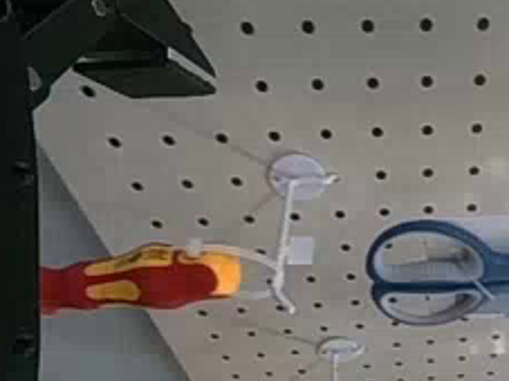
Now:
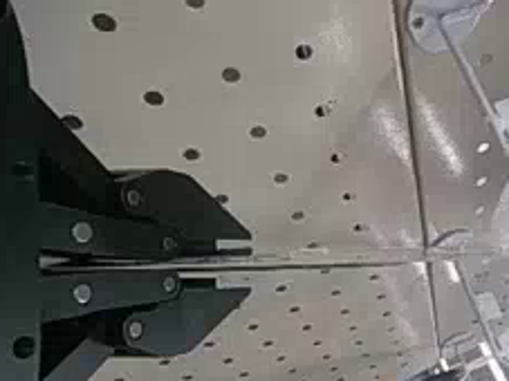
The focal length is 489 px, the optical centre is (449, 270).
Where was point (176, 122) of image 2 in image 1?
out of view
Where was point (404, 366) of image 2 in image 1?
out of view
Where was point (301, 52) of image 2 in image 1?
out of view
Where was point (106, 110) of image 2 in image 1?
out of view
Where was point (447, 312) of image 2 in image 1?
out of view
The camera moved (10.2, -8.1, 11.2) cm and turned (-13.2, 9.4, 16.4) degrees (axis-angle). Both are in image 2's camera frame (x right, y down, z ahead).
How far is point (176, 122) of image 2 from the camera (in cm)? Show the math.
In image 1: out of view, so can't triangulate
Depth ≈ 19.0 cm
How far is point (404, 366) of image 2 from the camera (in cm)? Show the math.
In image 1: out of view, so can't triangulate
Depth ≈ 49.9 cm
